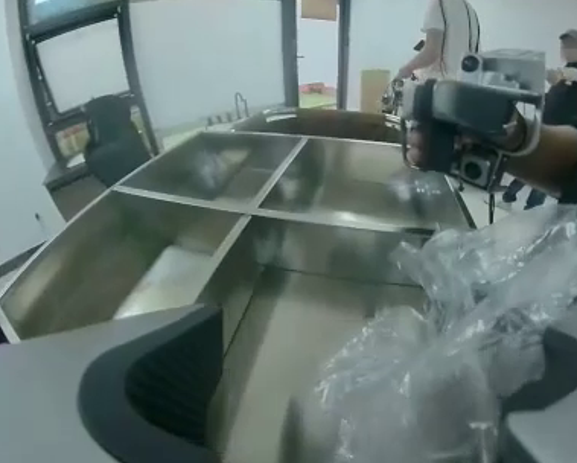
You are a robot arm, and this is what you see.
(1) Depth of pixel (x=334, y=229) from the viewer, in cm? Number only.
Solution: 20.5
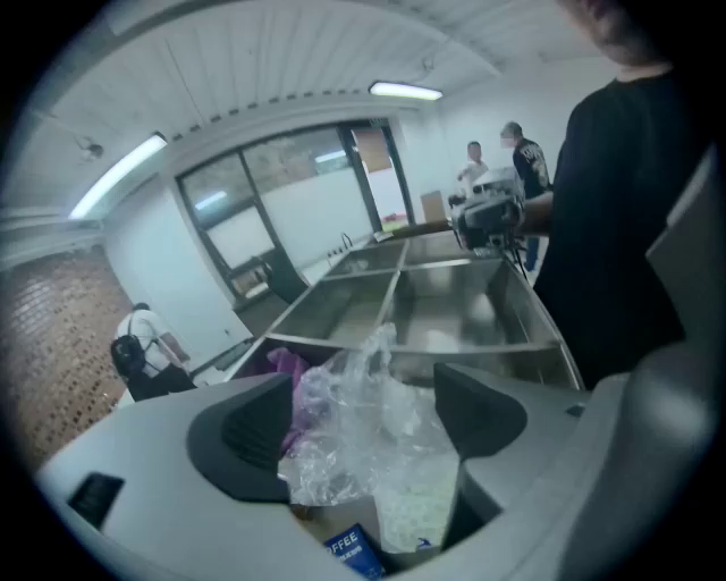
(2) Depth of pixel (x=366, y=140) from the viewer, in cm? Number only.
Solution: 219.5
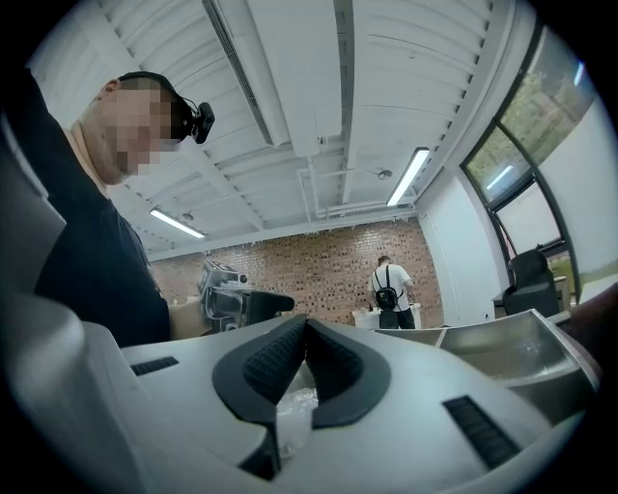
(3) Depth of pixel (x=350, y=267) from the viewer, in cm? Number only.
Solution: 263.2
